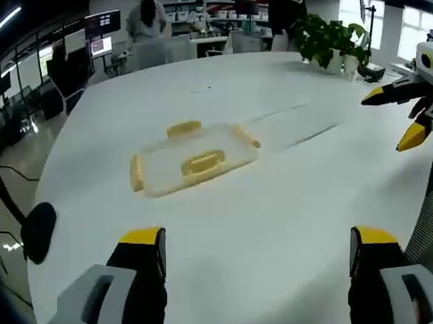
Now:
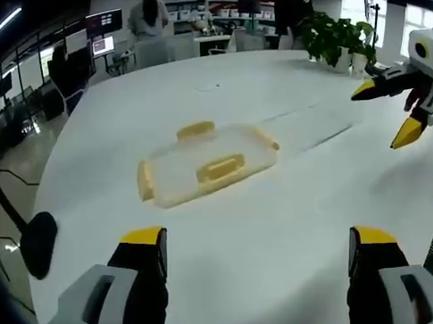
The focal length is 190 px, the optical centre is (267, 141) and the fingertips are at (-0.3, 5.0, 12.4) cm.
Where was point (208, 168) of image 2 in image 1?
[191, 162]
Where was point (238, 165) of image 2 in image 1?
[219, 160]
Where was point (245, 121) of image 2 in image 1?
[232, 121]
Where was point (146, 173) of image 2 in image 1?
[138, 167]
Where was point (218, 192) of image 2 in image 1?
[201, 184]
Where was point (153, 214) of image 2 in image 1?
[143, 204]
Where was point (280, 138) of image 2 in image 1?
[262, 137]
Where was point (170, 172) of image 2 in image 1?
[159, 166]
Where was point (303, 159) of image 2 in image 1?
[283, 156]
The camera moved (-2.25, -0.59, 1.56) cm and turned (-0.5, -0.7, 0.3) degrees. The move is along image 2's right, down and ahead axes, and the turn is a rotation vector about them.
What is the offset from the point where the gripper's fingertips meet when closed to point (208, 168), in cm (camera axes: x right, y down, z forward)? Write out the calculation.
Match in image 1: (191, 162)
Lens distortion: too large to triangulate
Depth by eye ≈ 20.0 cm
Right of the camera ≈ -6.5 cm
Down from the camera ≈ 3.0 cm
From the fingertips = (right, down, depth) − fingertips = (-6.5, 3.0, 20.0) − (-0.3, 5.0, 12.4) = (-6.2, -2.0, 7.6) cm
Would the fingertips close on that exact spot? no
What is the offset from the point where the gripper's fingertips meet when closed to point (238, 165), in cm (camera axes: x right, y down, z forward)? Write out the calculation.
Match in image 1: (219, 160)
Lens distortion: too large to triangulate
Depth by eye ≈ 22.5 cm
Right of the camera = (x − centre x) × depth / focal length = (238 − 267) × 22.5 / 190 = -3.4 cm
Down from the camera = (y − centre y) × depth / focal length = (165 − 141) × 22.5 / 190 = 2.8 cm
From the fingertips = (right, down, depth) − fingertips = (-3.4, 2.8, 22.5) − (-0.3, 5.0, 12.4) = (-3.1, -2.2, 10.1) cm
Would the fingertips close on that exact spot? no
